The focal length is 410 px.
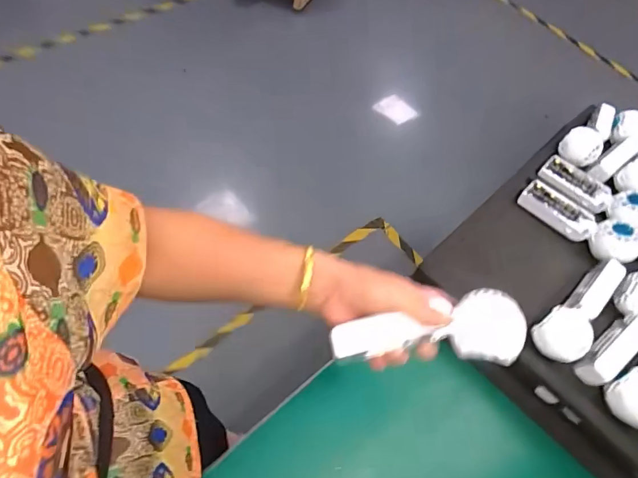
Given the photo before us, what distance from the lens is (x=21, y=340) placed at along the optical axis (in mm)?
164

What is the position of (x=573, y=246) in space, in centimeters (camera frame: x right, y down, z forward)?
(38.8, 1.1, 61.6)

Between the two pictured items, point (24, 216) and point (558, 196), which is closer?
point (24, 216)

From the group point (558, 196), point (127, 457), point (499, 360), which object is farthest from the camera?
point (558, 196)

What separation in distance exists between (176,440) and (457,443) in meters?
0.352

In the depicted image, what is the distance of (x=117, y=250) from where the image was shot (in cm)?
28.7

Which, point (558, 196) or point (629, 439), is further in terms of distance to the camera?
point (558, 196)

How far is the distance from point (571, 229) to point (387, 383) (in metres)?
0.354

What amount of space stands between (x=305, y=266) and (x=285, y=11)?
2.612 m

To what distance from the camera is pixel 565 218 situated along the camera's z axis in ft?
2.034

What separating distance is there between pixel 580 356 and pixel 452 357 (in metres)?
0.156

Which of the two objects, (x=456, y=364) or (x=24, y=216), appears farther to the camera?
(x=456, y=364)

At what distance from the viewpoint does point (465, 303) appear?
37.6 centimetres

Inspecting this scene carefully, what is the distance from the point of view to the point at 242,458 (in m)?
0.555

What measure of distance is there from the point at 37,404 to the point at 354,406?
0.463 m

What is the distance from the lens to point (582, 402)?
1.648 feet

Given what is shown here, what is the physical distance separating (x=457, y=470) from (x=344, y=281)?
33.8 cm

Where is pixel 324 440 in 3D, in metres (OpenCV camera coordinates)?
(0.009, 0.269, 0.565)

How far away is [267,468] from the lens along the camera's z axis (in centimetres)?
55.3

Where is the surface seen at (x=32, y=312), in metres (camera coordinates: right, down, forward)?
(-0.119, 0.030, 0.179)

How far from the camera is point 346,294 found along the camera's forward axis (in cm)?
37.9

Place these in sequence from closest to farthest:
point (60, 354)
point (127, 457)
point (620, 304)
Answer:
point (60, 354), point (127, 457), point (620, 304)

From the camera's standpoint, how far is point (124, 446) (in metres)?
0.394
